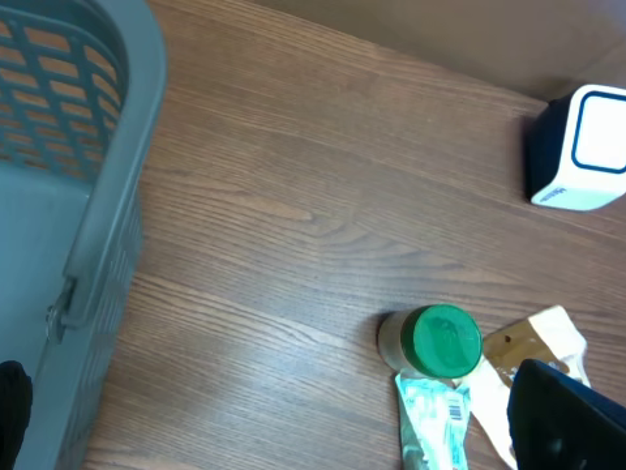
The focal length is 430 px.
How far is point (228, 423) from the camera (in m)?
0.418
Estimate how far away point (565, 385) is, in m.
0.078
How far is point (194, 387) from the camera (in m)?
0.424
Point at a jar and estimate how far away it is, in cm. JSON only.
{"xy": [429, 334], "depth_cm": 37.6}
